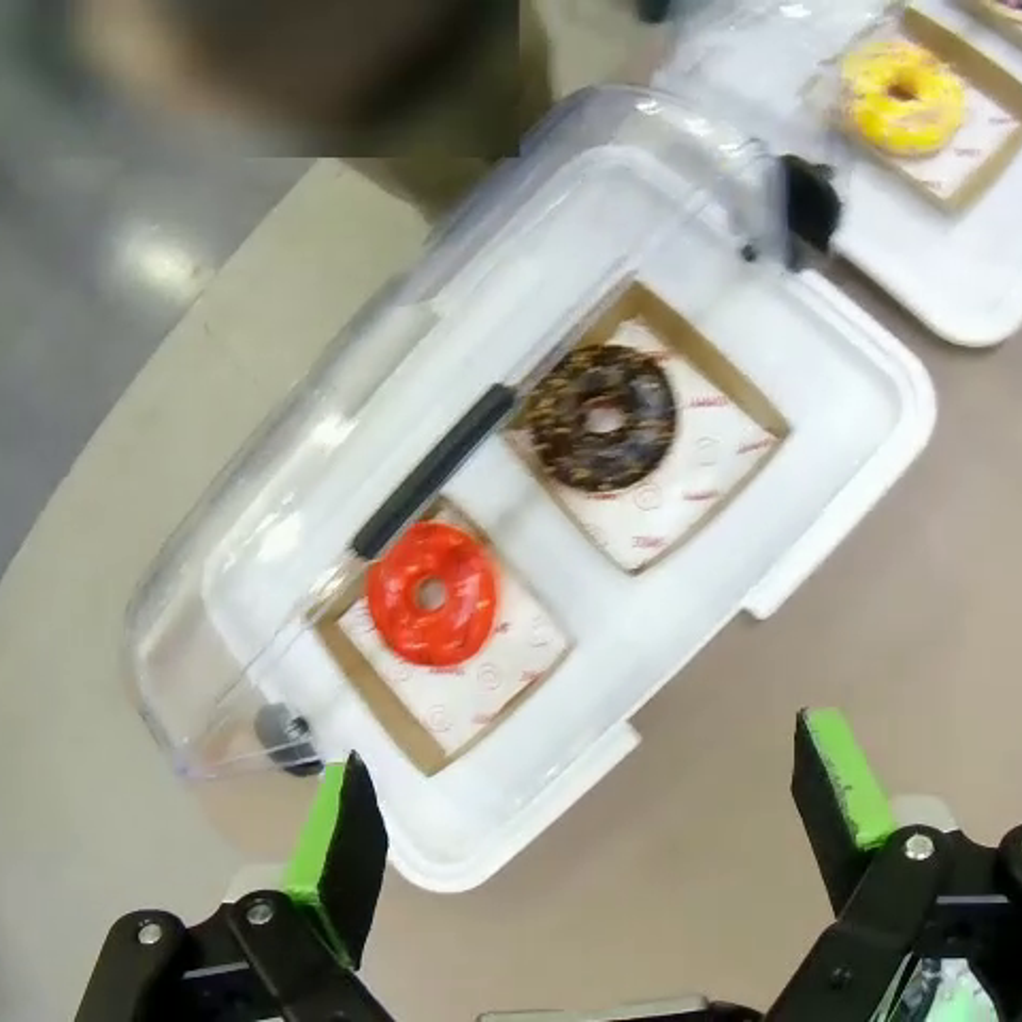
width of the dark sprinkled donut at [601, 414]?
about 9.3 centimeters
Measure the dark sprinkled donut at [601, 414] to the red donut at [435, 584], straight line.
about 15.0 centimeters
